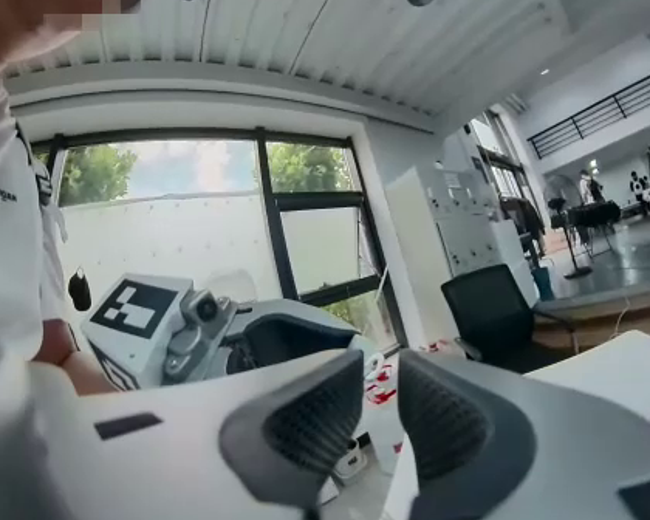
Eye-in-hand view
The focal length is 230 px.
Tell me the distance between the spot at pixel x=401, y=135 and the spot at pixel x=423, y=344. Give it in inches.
It's about 85.6 inches.
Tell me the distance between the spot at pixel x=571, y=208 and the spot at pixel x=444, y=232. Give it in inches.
It's about 101.6 inches.
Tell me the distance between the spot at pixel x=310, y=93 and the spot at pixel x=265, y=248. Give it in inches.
It's about 52.5 inches.
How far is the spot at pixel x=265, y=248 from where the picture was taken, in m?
Close to 1.827 metres.
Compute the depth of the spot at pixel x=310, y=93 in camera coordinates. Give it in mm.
About 1708 millimetres.
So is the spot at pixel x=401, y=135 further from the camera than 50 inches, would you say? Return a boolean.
True
